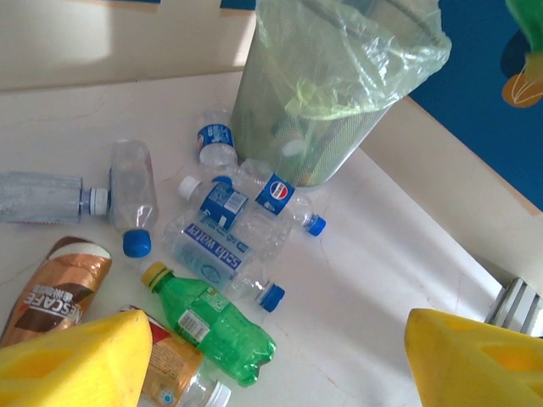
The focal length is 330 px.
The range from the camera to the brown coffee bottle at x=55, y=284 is 11.8 in.
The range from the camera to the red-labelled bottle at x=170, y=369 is 11.5 in.
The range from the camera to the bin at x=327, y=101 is 16.6 in.
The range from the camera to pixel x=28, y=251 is 14.3 in.
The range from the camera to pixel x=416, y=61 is 15.0 in.
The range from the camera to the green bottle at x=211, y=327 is 13.0 in.
